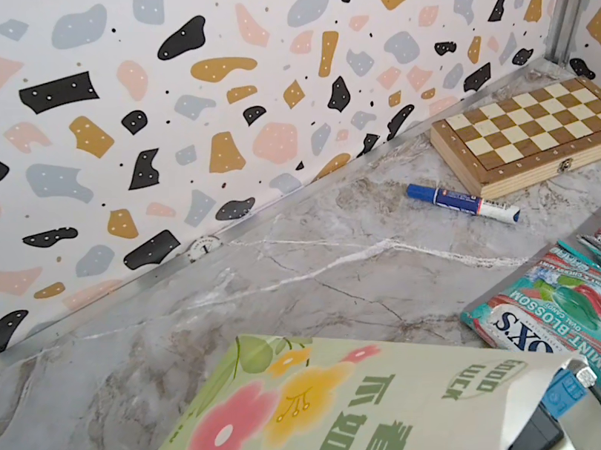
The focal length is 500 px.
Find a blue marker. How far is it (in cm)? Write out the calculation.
Pixel: (450, 199)
Edge pixels: (407, 189), (518, 216)
Size in the image = √((518 − 407)² + (216 − 189)²) = 114 px
Physical size ≈ 12.8 cm
Depth = focal length × physical size ÷ size in the image = 500 × 12.8 ÷ 114 = 56.1 cm
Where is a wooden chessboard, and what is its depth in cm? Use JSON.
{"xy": [519, 141], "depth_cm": 60.9}
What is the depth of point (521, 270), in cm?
52.4
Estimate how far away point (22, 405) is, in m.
0.439
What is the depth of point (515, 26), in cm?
73.6
